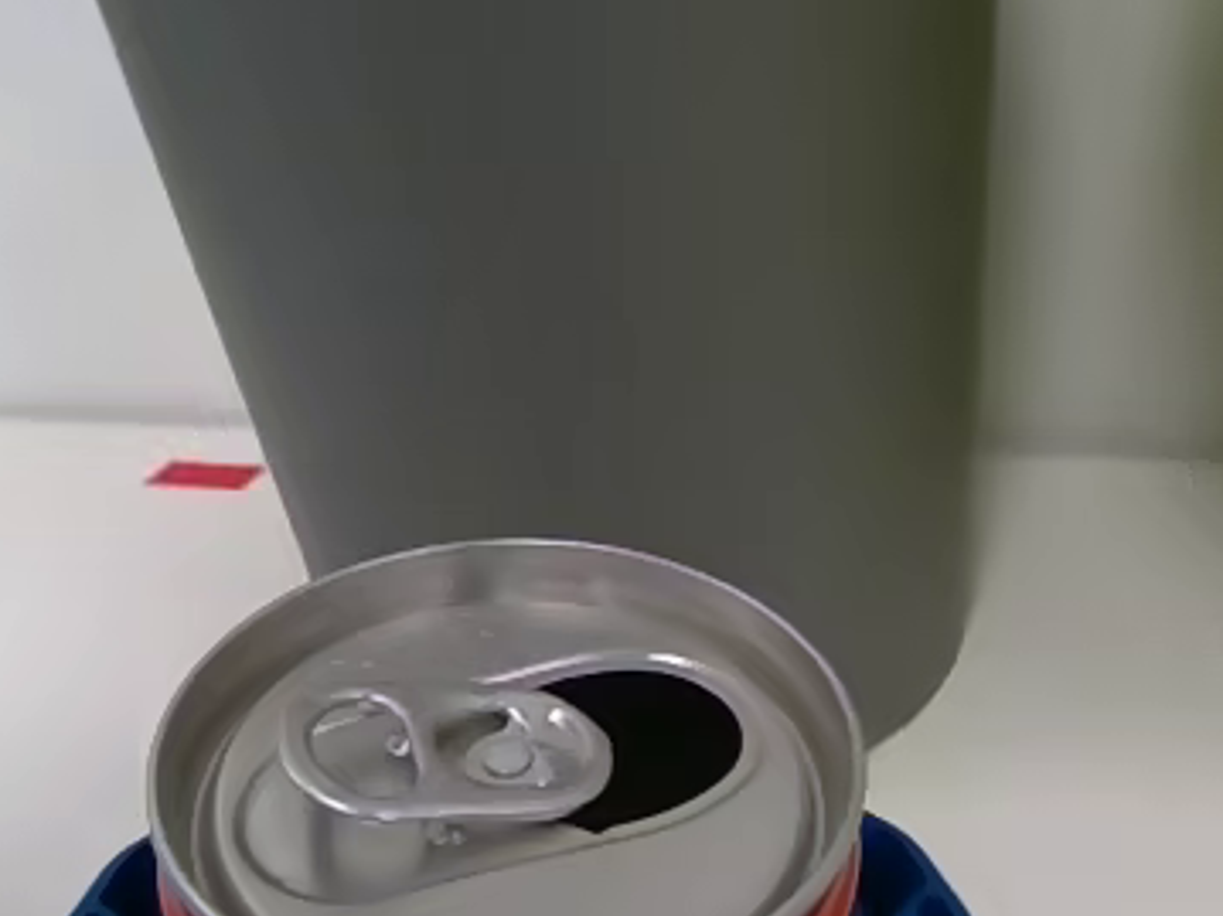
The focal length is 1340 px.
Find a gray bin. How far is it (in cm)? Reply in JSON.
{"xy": [604, 35], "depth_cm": 20.5}
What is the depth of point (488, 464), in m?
0.249
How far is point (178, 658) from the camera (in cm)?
37.6
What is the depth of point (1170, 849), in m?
0.249
